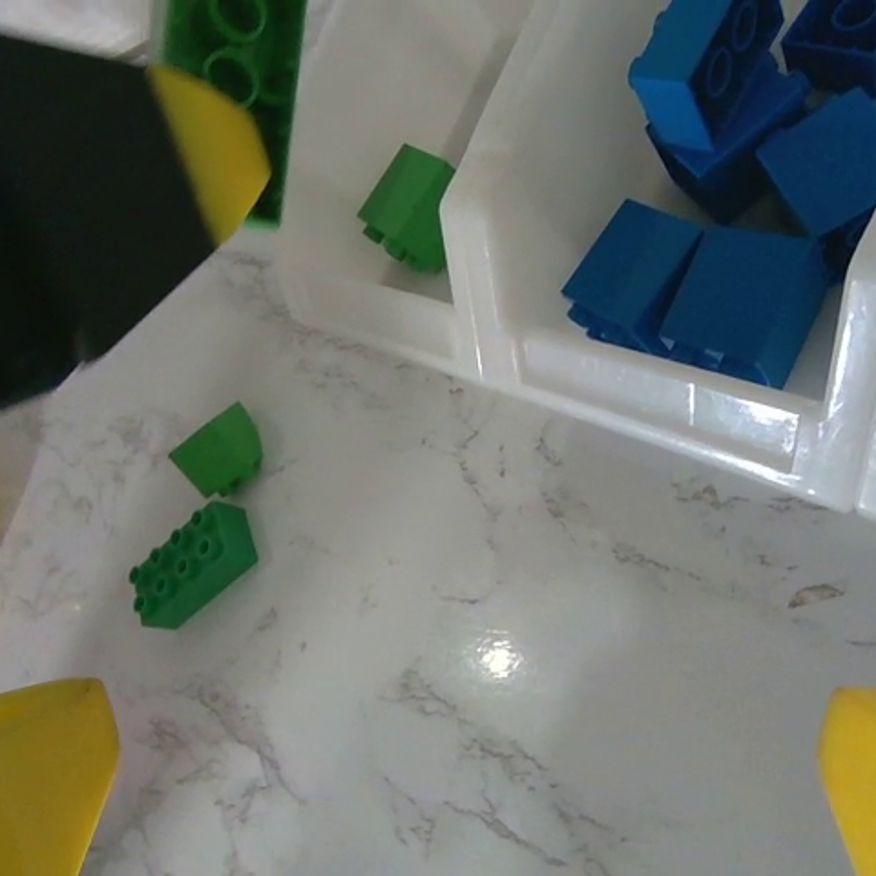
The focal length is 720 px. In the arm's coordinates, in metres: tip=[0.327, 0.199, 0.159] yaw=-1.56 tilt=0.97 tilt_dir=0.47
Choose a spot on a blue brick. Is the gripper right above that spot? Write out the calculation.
Blue brick: at (745, 309)
Where the gripper would land: (745, 737)
Gap right in the picture ≈ 0.025 m
Gap up in the picture ≈ 0.113 m
Picture right, in the arm's axes = (cos(yaw), sin(yaw)) = (cos(-1.56), sin(-1.56)) = (0.011, -1.000)
Picture up, in the arm's axes = (-sin(yaw), cos(yaw)) = (1.000, 0.011)
Move = gap right * picture right + gap up * picture up = 0.025 * (0.011, -1.000) + 0.113 * (1.000, 0.011) = (0.113, -0.024) m
Goal = tip + move = (0.327, 0.199) + (0.113, -0.024) = (0.440, 0.175) m
Length of the move = sqrt(0.113^2 + (-0.024)^2) = 0.116 m
Lined up (within 0.02 m)? 0.116 >= 0.02, so no
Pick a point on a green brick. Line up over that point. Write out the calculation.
Green brick: at (210, 552)
Where the gripper would land: (745, 737)
Gap right in the picture ≈ -0.214 m
Gap up in the picture ≈ 0.077 m
Picture right, in the arm's axes = (cos(yaw), sin(yaw)) = (cos(-1.56), sin(-1.56)) = (0.011, -1.000)
Picture up, in the arm's axes = (-sin(yaw), cos(yaw)) = (1.000, 0.011)
Move = gap right * picture right + gap up * picture up = -0.214 * (0.011, -1.000) + 0.077 * (1.000, 0.011) = (0.075, 0.215) m
Goal = tip + move = (0.327, 0.199) + (0.075, 0.215) = (0.402, 0.414) m
Length of the move = sqrt(0.075^2 + 0.215^2) = 0.228 m
Lined up before the move (within 0.02 m)? 0.228 >= 0.02, so no
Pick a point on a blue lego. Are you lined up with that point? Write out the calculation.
Blue lego: at (847, 44)
Where the gripper would land: (745, 737)
Gap right in the picture ≈ 0.068 m
Gap up in the picture ≈ 0.201 m
Picture right, in the arm's axes = (cos(yaw), sin(yaw)) = (cos(-1.56), sin(-1.56)) = (0.011, -1.000)
Picture up, in the arm's axes = (-sin(yaw), cos(yaw)) = (1.000, 0.011)
Move = gap right * picture right + gap up * picture up = 0.068 * (0.011, -1.000) + 0.201 * (1.000, 0.011) = (0.202, -0.066) m
Goal = tip + move = (0.327, 0.199) + (0.202, -0.066) = (0.529, 0.133) m
Length of the move = sqrt(0.202^2 + (-0.066)^2) = 0.213 m
Lined up (within 0.02 m)? 0.213 >= 0.02, so no
